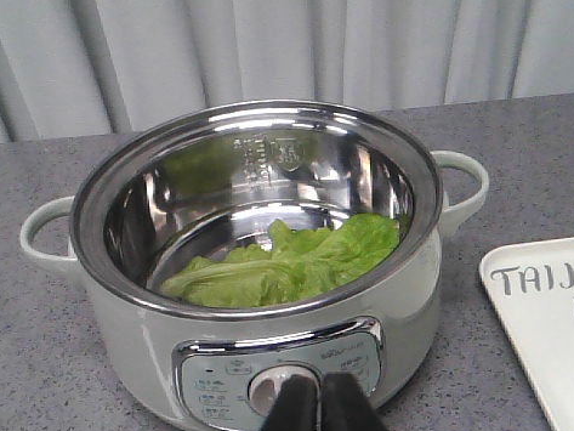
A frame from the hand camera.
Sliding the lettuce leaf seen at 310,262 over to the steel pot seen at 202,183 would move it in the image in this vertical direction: up.
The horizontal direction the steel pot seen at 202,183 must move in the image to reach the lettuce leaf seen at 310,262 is right.
